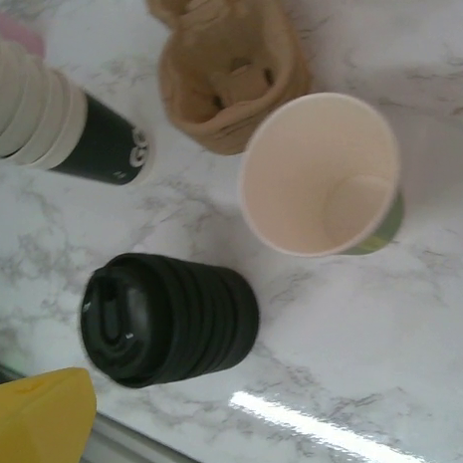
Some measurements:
Relative to the end effector, the green lidless cup at (320,194) falls on the right.
Seen from the wrist camera, the black lid is offset from the fingertips by 100 mm to the left.
The approach depth from the fingertips to the black lid is about 130 mm.
The fingertips would draw level with the green lidless cup at (320,194) after a forward move of 219 mm.
